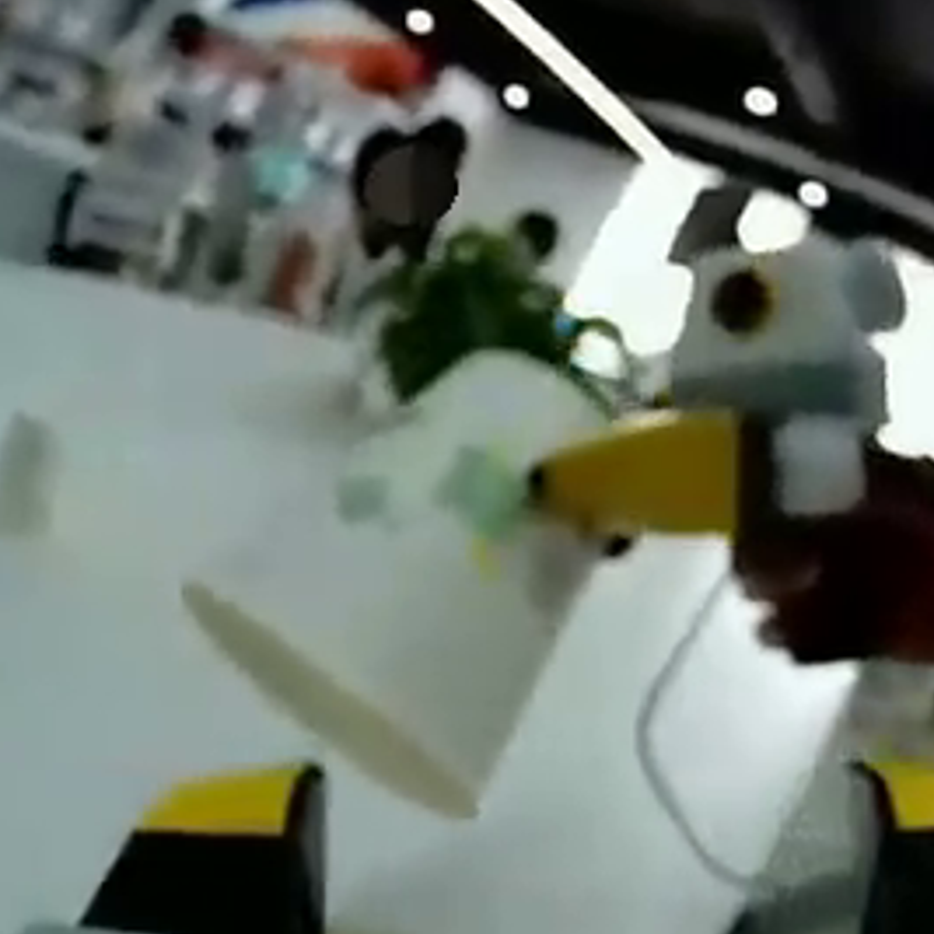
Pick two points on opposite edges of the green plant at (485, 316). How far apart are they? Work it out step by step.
Real span ~ 27.7 cm
Opposite edges: (389, 312), (609, 323)
Span in the image = sqrt((609 - 389)**2 + (323 - 312)**2) = 220 px
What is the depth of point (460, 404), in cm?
15.1
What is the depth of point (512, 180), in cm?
626.6
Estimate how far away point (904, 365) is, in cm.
511.0
